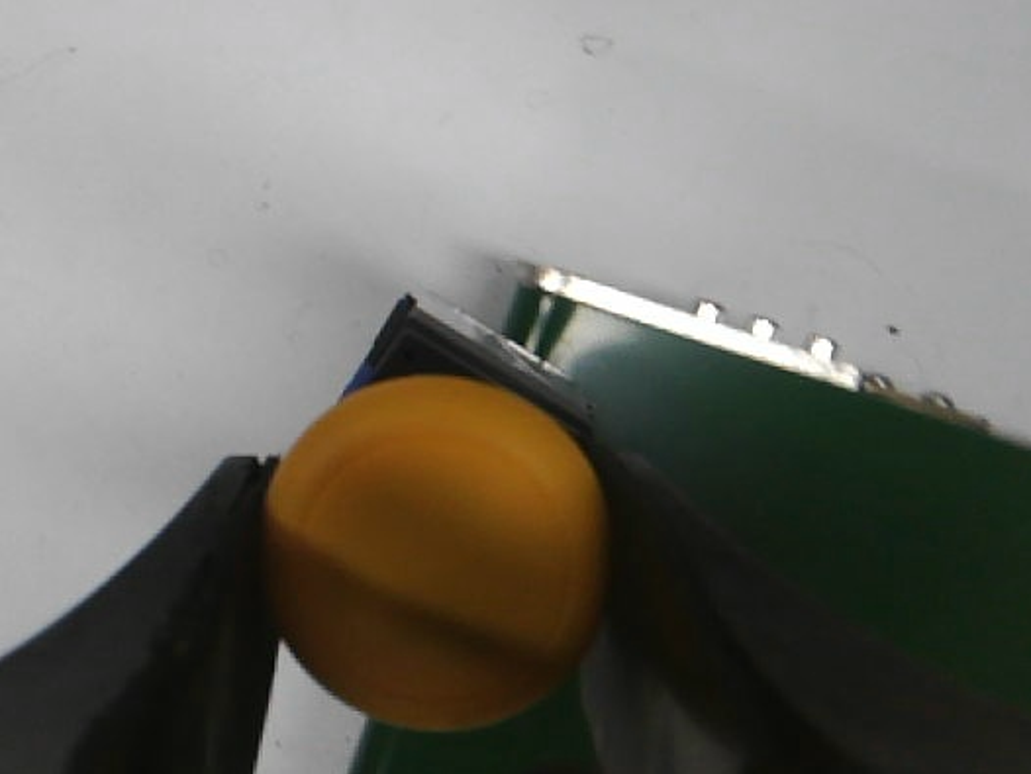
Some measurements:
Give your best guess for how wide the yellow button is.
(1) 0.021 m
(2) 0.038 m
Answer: (2) 0.038 m
